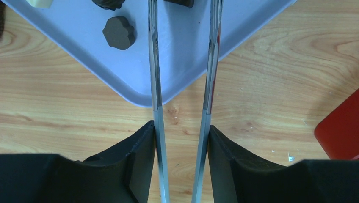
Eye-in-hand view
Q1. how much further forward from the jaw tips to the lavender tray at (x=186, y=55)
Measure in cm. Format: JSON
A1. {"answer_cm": 7}

